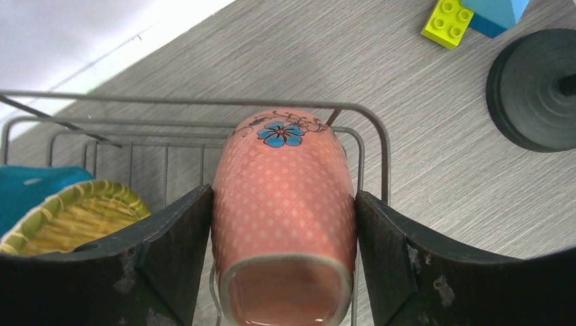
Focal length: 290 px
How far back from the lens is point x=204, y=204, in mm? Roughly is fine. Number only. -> 130
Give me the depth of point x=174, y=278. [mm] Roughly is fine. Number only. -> 98
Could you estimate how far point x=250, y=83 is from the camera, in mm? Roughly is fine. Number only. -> 268
